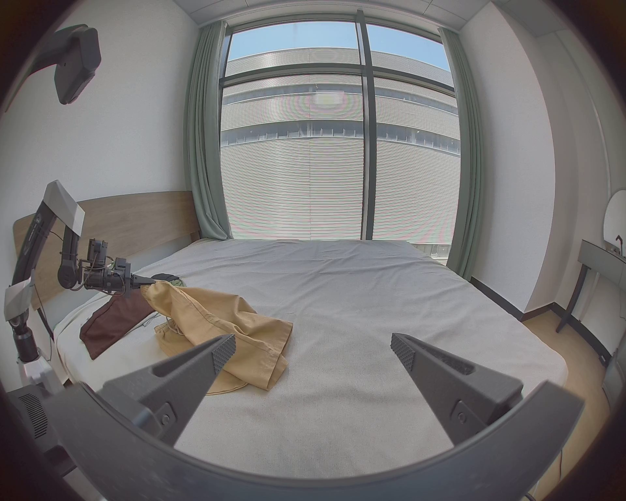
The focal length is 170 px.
Along the camera's viewing axis, the point at (372, 376) is 0.30 meters out.
distance from the point at (351, 227) to the point at (273, 149) is roughly 1.03 meters
Relative to the camera, the point at (296, 191) sits at a depth of 1.49 meters.
